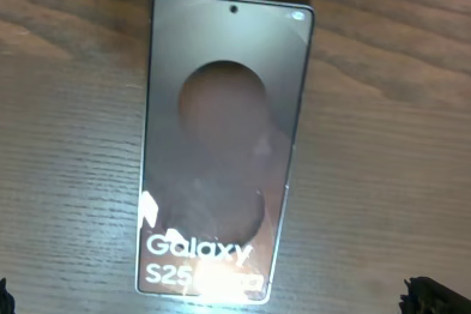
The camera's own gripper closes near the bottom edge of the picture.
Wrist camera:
Q1. am i left of the phone at (224, 145)
(A) No (B) Yes
A1. B

Q2. Measured only along the gripper's pointing direction, how far away from the fingertips is the phone at (224, 145)?
(A) 4.6 inches (B) 7.9 inches (C) 2.7 inches
A2. A

